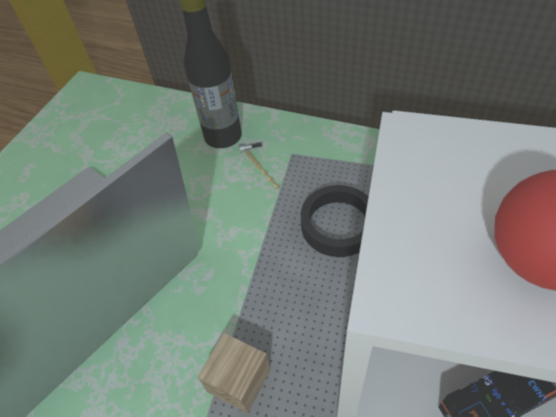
proximity winner the block near <235, 372> vs the surface at <395, 173>	The surface at <395, 173>
the laptop near <50, 288> distance from viewpoint	16.0 inches
deeper of the surface at <79, 341> and the surface at <189, 179>	The surface at <189, 179>
distance camera to the surface at <21, 347>	16.6 inches
